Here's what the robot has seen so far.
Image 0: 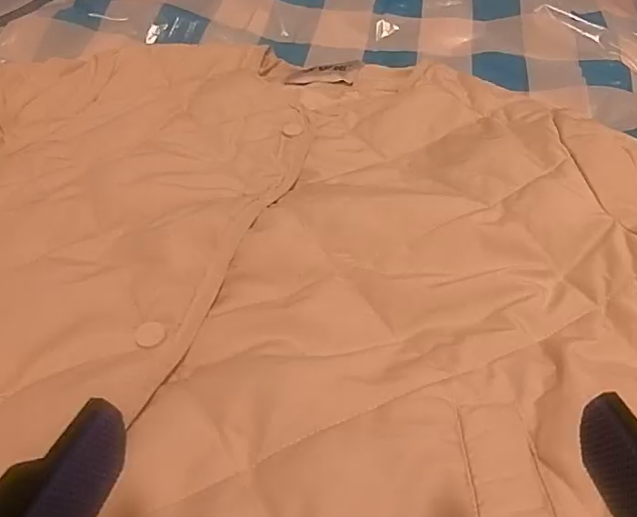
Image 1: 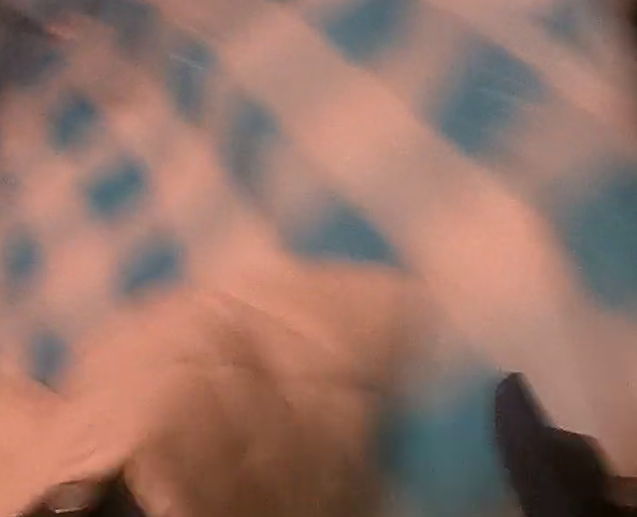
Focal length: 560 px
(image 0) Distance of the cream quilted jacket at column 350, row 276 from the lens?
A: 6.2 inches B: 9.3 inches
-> B
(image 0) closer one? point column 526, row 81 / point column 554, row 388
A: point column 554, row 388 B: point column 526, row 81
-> A
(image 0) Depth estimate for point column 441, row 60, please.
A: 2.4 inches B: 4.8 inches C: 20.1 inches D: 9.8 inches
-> C
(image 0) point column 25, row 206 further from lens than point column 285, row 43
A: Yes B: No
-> B
